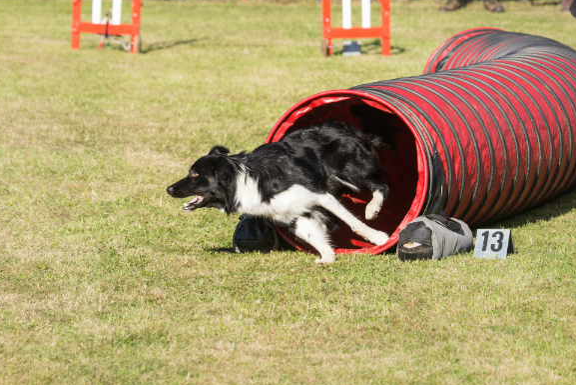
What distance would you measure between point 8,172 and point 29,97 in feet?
23.8

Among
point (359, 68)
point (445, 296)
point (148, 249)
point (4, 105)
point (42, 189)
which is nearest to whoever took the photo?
point (445, 296)

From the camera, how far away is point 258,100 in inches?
927

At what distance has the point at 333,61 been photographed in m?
29.8

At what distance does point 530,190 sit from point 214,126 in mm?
8407

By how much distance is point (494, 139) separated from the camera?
11.9m

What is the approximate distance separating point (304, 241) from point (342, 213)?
2.07 feet

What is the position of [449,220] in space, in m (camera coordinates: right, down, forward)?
(1.31, 0.23, 11.18)

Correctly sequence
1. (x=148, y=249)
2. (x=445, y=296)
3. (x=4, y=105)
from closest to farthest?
(x=445, y=296)
(x=148, y=249)
(x=4, y=105)

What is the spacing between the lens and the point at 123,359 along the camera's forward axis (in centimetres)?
813

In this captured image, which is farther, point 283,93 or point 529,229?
point 283,93

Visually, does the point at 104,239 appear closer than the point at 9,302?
No

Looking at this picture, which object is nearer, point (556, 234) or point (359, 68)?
point (556, 234)

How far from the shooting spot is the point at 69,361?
320 inches

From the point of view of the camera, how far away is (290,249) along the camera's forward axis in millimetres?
12657

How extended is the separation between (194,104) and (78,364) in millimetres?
15310

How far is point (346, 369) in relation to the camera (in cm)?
778

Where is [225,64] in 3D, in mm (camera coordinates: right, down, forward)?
(-1340, -2722, 29385)

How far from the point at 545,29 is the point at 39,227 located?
26531 mm

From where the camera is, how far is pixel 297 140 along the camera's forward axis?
39.6ft

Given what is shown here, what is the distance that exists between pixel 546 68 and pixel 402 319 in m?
5.82

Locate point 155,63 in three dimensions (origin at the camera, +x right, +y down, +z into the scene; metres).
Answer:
(-2.85, -2.76, 29.60)

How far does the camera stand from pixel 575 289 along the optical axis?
9.81m
